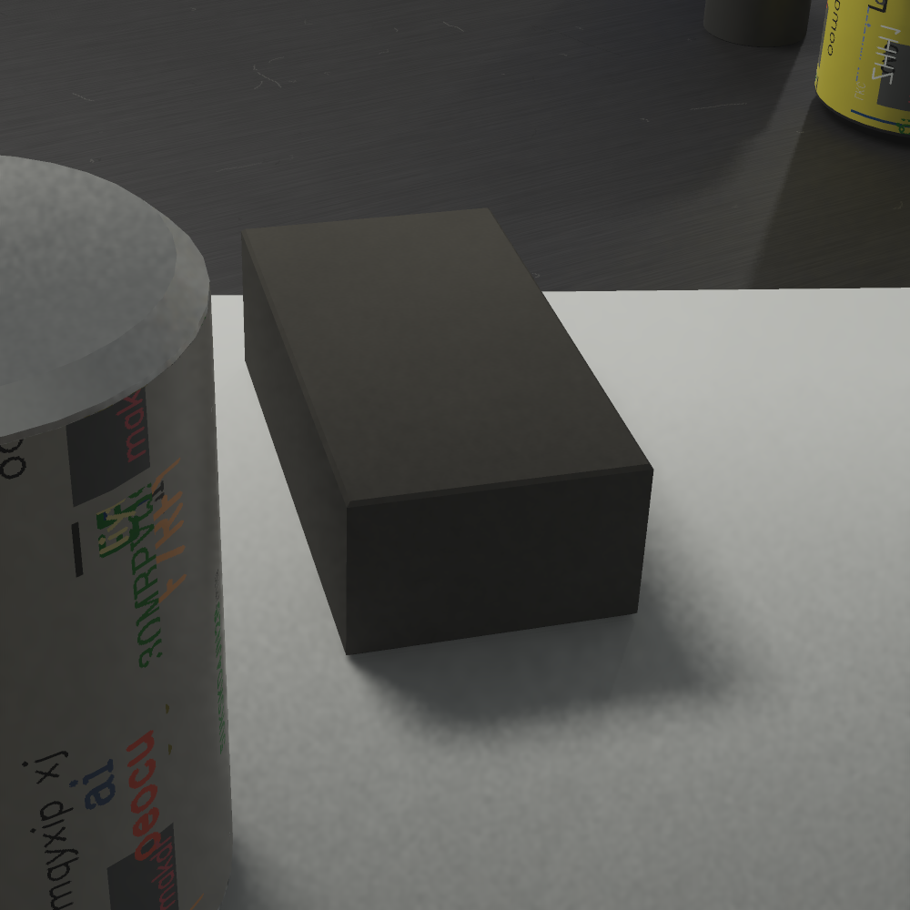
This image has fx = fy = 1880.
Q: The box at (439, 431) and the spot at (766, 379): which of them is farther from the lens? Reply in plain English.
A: From the camera's viewpoint, the farther of the box at (439, 431) and the spot at (766, 379) is the spot at (766, 379).
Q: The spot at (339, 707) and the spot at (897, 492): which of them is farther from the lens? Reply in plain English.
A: From the camera's viewpoint, the farther of the spot at (339, 707) and the spot at (897, 492) is the spot at (897, 492).
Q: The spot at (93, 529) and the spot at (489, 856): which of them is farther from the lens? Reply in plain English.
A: From the camera's viewpoint, the farther of the spot at (93, 529) and the spot at (489, 856) is the spot at (489, 856).
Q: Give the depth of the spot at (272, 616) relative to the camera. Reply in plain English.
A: Judging by eye, the spot at (272, 616) is 35.5 centimetres from the camera.
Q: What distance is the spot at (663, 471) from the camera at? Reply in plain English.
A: From the viewpoint of this photo, the spot at (663, 471) is 40.1 centimetres away.
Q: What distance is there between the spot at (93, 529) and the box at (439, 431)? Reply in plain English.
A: The spot at (93, 529) and the box at (439, 431) are 12.8 centimetres apart.
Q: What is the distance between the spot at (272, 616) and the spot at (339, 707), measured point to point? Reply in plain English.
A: Straight-line distance, the spot at (272, 616) to the spot at (339, 707): 2.9 centimetres.
